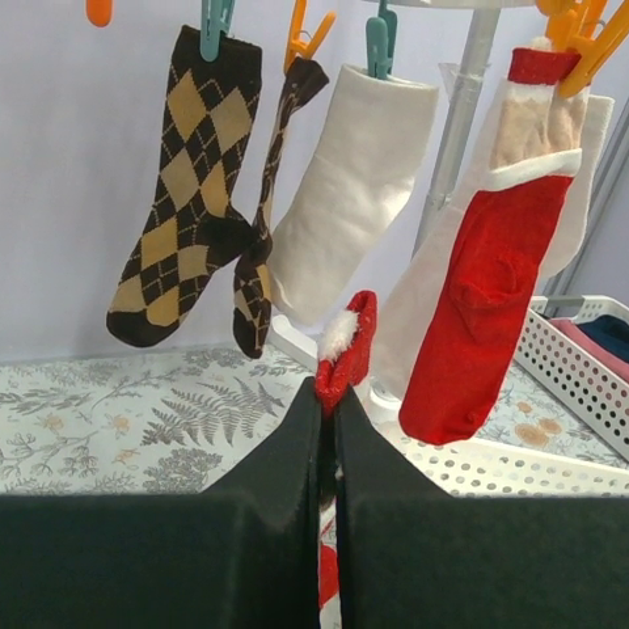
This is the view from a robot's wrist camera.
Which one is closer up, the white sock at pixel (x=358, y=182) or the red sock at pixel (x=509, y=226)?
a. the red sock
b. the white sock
a. the red sock
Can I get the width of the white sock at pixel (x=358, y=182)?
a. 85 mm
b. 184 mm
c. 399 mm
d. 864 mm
a. 85 mm
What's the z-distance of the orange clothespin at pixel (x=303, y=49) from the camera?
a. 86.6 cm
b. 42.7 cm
b. 42.7 cm
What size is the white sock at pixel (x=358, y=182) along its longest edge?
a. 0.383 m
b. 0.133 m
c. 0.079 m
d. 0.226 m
d. 0.226 m
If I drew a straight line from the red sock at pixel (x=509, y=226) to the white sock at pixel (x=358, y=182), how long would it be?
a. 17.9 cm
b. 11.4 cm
a. 17.9 cm
